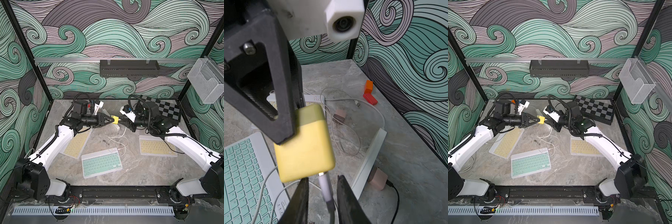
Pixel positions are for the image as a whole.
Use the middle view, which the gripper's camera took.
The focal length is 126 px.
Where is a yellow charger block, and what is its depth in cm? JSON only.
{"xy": [304, 143], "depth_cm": 9.2}
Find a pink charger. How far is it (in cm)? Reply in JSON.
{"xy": [377, 178], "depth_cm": 34.6}
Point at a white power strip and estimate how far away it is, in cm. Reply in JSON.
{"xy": [368, 157], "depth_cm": 38.9}
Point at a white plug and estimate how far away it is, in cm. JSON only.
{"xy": [325, 186], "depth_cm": 9.2}
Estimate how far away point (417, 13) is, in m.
0.43
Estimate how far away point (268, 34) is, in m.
0.08
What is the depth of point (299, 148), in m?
0.09
